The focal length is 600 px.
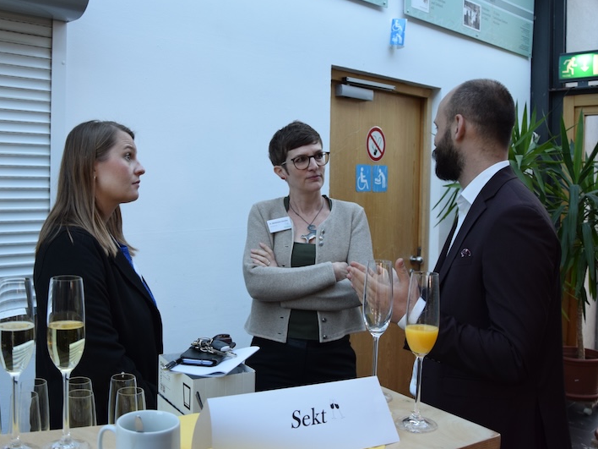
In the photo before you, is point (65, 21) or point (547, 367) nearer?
point (547, 367)

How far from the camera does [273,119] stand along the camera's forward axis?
3224 mm

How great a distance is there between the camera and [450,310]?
5.53 ft

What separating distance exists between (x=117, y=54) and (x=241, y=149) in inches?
32.0

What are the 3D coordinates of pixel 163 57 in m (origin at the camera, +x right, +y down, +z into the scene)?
(-0.62, -0.76, 2.69)

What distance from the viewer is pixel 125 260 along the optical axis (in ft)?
5.73

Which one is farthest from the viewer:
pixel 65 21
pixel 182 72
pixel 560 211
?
pixel 560 211

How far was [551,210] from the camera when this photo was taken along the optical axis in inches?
168

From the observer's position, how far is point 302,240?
8.07 ft

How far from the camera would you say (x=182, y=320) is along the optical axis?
2.84 m

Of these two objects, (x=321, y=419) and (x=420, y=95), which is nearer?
(x=321, y=419)

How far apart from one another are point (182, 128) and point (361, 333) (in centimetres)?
186

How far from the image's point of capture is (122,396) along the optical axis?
102 cm

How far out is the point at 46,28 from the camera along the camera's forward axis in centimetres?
229

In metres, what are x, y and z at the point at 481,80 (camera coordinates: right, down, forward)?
(0.54, -0.43, 1.82)

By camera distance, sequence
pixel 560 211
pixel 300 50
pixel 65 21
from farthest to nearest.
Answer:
1. pixel 560 211
2. pixel 300 50
3. pixel 65 21

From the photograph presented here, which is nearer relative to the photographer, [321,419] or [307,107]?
[321,419]

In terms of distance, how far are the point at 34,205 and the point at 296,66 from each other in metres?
1.67

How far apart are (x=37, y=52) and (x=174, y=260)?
1.09 m

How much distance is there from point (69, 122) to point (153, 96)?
0.42 meters

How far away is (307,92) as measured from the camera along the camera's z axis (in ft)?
11.2

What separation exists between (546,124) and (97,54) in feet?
14.0

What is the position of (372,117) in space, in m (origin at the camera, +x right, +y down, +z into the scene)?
(0.49, -0.71, 4.02)
